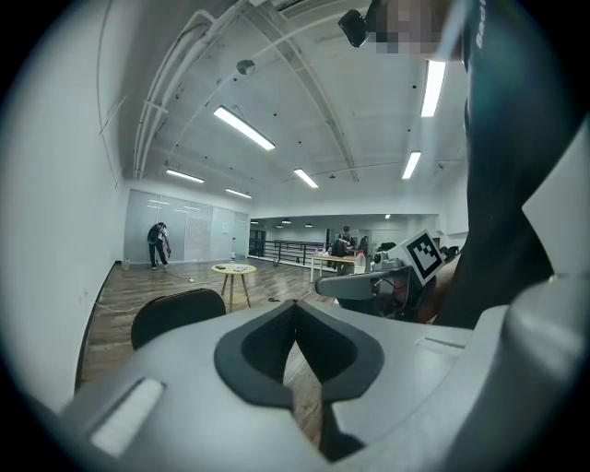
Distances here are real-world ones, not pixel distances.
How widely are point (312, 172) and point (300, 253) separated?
3.00 meters

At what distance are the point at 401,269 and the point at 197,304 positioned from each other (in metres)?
0.64

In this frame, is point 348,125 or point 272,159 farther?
point 272,159

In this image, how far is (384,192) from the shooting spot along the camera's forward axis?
3836mm

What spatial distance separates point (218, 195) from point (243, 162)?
199.5cm

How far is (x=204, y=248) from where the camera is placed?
4.71 m

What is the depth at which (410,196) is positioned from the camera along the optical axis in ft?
11.31

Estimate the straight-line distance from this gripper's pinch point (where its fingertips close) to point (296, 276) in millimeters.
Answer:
4095

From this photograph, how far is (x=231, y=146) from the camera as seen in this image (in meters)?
3.17

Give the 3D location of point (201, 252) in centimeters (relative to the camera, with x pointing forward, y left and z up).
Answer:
(461.8, 339.7, -71.6)

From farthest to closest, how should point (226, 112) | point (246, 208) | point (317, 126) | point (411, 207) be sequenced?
point (246, 208) > point (411, 207) > point (317, 126) > point (226, 112)

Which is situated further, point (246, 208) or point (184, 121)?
point (246, 208)

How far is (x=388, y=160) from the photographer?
2957 millimetres

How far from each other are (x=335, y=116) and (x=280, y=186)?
12.526 ft

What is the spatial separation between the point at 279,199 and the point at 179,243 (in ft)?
13.29

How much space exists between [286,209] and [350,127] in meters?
3.65

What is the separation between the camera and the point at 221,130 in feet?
8.45

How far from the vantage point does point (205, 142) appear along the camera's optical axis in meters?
2.92

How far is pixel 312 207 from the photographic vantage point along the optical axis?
4.93m

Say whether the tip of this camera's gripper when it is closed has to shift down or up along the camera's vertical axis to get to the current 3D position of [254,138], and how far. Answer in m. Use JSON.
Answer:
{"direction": "up", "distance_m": 1.553}

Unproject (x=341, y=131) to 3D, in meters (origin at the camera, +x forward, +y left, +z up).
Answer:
(2.181, -0.904, 1.894)

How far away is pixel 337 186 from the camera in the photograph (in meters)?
4.54

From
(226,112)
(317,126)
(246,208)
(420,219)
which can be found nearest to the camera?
(226,112)

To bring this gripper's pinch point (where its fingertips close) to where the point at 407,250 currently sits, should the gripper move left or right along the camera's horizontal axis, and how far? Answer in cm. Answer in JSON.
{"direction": "right", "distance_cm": 14.3}

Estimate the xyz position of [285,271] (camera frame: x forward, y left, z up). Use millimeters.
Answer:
(4485, 251, -1273)

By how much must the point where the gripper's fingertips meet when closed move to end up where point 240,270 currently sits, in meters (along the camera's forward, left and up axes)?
(1.455, 0.634, -0.394)
